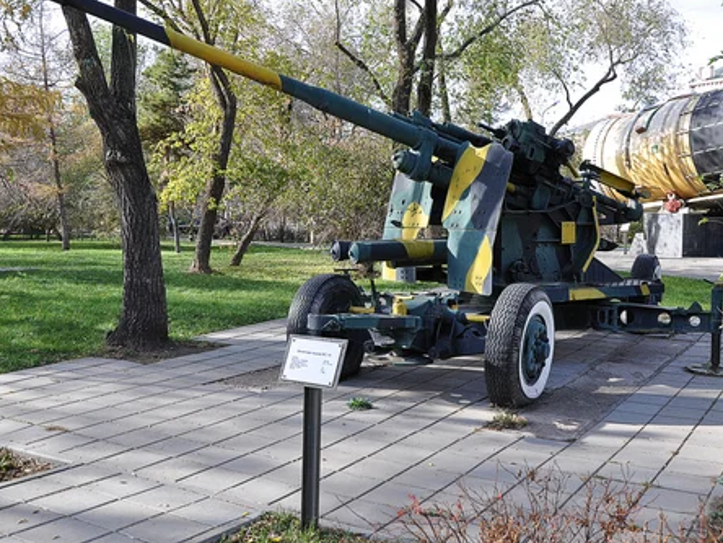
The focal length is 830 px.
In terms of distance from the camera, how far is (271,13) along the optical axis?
2461 centimetres

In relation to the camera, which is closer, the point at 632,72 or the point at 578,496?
the point at 578,496

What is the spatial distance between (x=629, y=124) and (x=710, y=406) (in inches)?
608

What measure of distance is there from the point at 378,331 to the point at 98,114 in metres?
3.83

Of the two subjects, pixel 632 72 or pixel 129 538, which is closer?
pixel 129 538

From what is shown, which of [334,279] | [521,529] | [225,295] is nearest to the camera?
[521,529]

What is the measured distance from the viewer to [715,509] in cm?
424

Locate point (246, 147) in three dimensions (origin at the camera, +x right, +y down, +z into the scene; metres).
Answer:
(-3.03, -3.27, 21.90)

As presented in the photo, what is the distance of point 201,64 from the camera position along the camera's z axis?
26.2 metres

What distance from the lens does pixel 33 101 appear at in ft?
39.0

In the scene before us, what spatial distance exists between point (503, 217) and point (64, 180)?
35.2 meters

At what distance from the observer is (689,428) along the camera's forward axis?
19.6 ft

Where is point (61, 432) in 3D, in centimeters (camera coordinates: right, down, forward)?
(-207, 111, 575)

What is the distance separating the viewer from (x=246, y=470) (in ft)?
16.2

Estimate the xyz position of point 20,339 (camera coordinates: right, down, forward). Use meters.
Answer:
(-3.92, 0.79, 9.59)

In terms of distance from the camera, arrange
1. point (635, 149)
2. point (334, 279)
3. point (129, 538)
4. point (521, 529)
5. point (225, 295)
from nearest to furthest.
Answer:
1. point (521, 529)
2. point (129, 538)
3. point (334, 279)
4. point (225, 295)
5. point (635, 149)

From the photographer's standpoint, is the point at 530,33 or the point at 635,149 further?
the point at 530,33

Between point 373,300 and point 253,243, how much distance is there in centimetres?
3106

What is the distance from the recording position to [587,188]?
348 inches

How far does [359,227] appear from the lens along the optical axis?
20.1 meters

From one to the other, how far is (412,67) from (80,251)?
1673cm

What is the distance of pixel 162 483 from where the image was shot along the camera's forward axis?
4.70 m

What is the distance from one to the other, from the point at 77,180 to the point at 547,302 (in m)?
37.2
